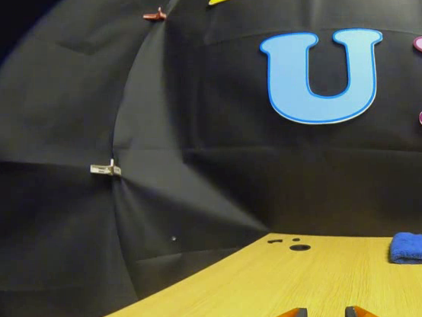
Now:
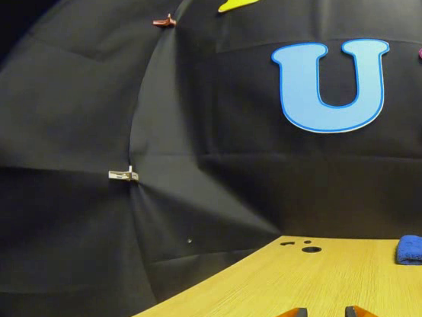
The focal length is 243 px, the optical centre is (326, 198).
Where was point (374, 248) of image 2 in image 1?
[366, 245]
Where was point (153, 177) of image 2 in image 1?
[136, 171]
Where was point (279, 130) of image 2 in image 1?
[267, 122]
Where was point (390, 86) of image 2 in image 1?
[383, 76]
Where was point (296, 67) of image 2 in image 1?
[285, 57]
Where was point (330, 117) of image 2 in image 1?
[320, 108]
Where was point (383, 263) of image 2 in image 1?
[376, 261]
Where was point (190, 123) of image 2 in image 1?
[176, 115]
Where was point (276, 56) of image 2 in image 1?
[264, 46]
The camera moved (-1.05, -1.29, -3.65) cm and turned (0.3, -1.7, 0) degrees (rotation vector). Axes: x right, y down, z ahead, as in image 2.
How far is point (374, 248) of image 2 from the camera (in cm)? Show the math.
Same point in image 1: (366, 245)
Lens distortion: too large to triangulate
Depth by eye ≈ 68.7 cm
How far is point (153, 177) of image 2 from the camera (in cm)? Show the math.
Same point in image 1: (136, 171)
Lens distortion: too large to triangulate
Depth by eye ≈ 59.2 cm
